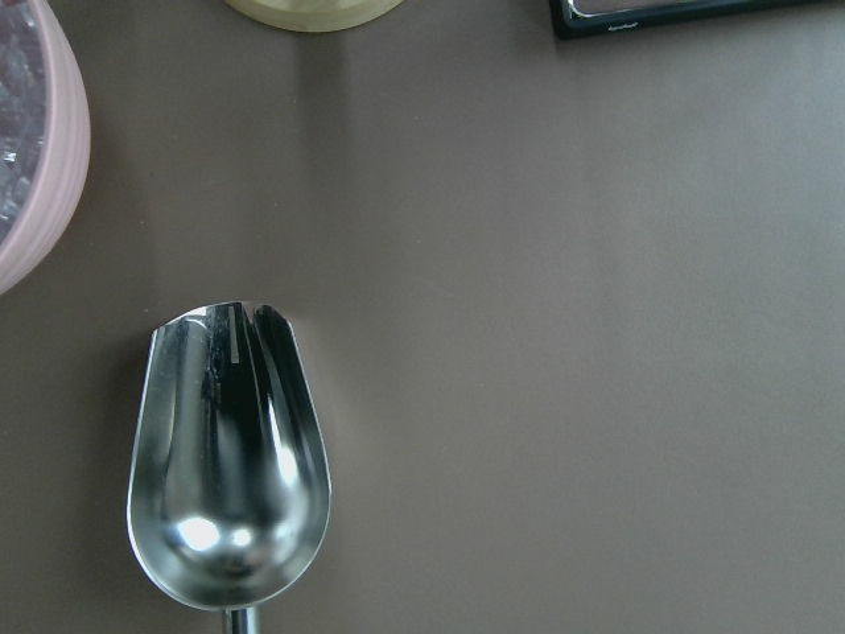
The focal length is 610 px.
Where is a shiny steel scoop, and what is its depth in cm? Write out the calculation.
Pixel: (230, 488)
Edge pixels: (217, 609), (248, 304)
Span in pixels = √((248 - 217)² + (609 - 304)²) = 307 px
Physical span ≈ 15.0 cm
Distance = focal length × physical span / span in pixels = 610 × 15.0 / 307 = 29.8 cm
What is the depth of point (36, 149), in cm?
27.1
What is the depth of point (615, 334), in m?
0.340
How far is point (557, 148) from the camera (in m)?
0.336
